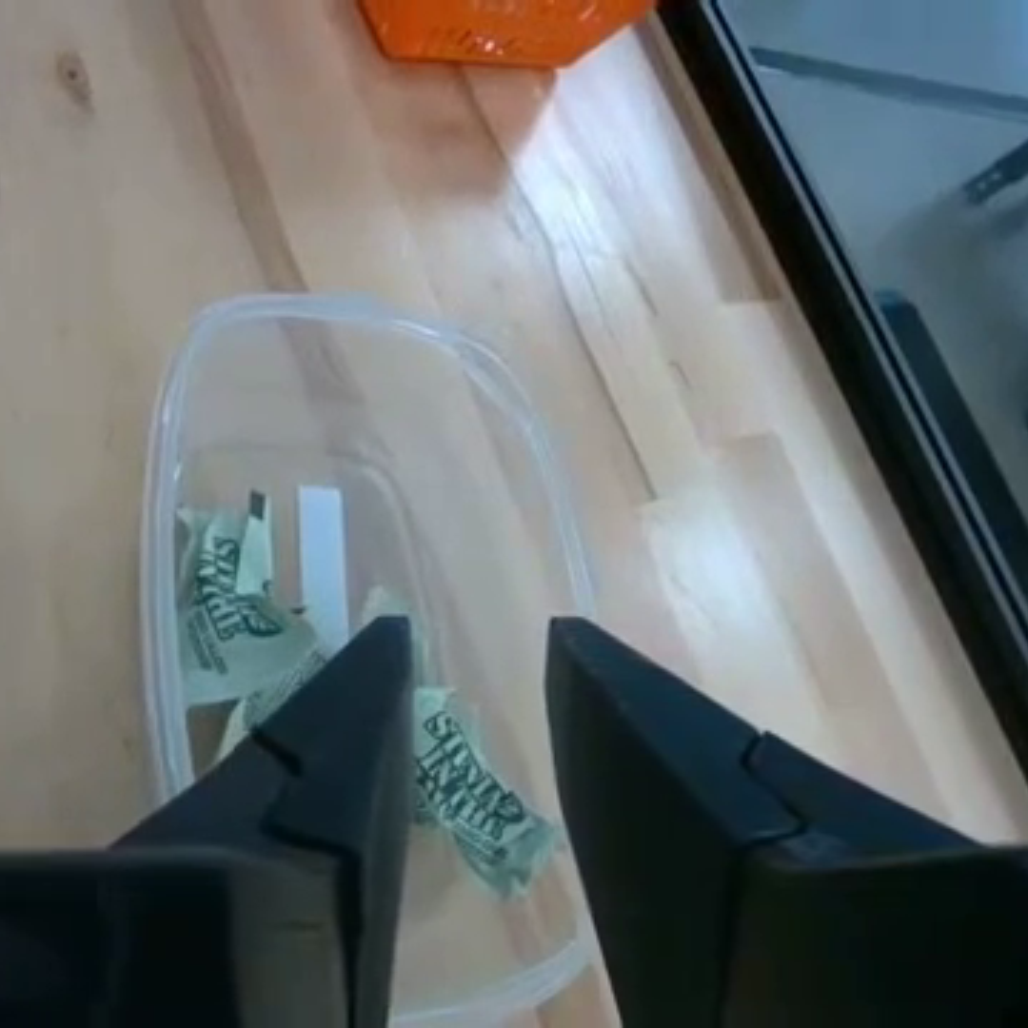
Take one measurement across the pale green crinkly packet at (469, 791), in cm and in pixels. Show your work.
True size ≈ 1.6 cm
Opposite edges: (436, 818), (494, 772)
Size in the image = √((494 − 436)² + (818 − 772)²) = 74 px
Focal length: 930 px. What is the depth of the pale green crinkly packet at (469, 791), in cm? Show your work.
Distance = focal length × true size ÷ size in the image = 930 × 1.6 ÷ 74 = 20.1 cm
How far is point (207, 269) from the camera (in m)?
0.249
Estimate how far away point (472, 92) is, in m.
0.331
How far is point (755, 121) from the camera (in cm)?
38.8
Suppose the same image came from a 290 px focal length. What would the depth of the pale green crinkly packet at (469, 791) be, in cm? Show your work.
Distance = focal length × true size ÷ size in the image = 290 × 1.6 ÷ 74 = 6.3 cm
